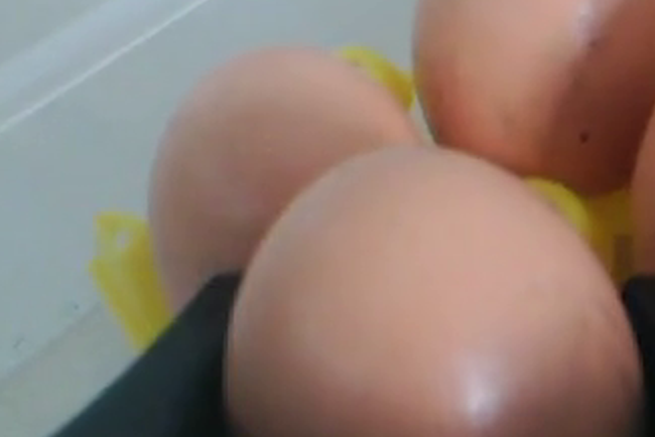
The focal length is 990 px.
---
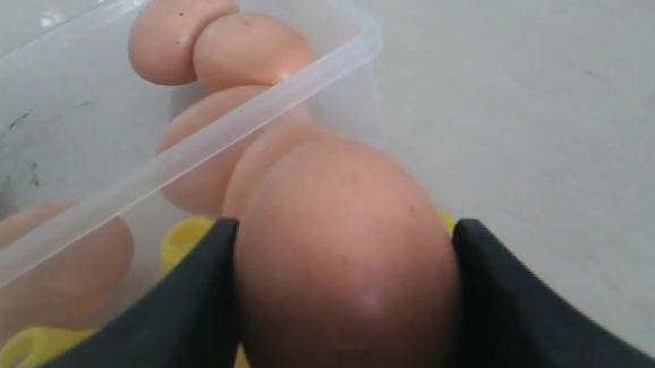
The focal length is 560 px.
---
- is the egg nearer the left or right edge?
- left
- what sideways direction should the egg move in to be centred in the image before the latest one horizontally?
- left
